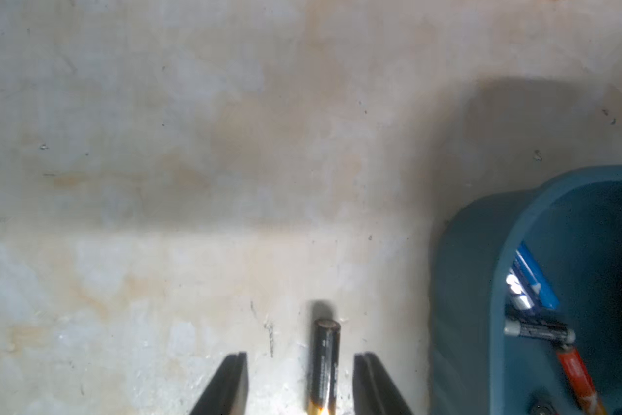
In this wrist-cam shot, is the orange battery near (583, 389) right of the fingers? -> Yep.
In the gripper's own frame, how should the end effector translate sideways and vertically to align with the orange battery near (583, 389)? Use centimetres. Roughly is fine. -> Right by 15 centimetres; down by 9 centimetres.
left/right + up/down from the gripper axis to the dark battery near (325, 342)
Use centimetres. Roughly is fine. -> Right by 1 centimetre; down by 5 centimetres.
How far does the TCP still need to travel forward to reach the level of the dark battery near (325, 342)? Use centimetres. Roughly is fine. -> 5 centimetres.
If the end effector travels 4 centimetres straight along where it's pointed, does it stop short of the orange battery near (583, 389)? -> Yep.
